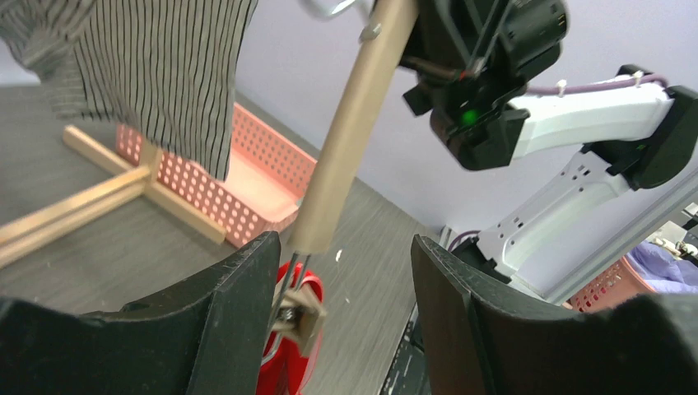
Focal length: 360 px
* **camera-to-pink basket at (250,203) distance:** 47cm
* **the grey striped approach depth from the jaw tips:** 16cm
